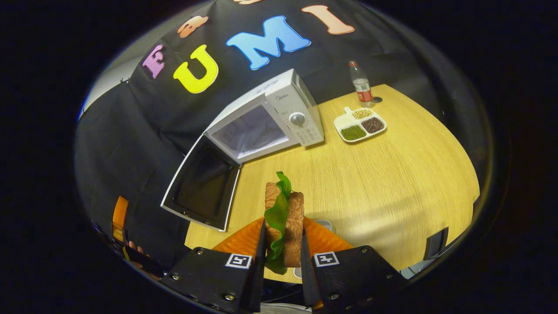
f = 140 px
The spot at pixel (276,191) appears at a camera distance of 5.2 inches.
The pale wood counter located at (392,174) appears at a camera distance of 9.8 inches.
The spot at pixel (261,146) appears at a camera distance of 22.0 inches.
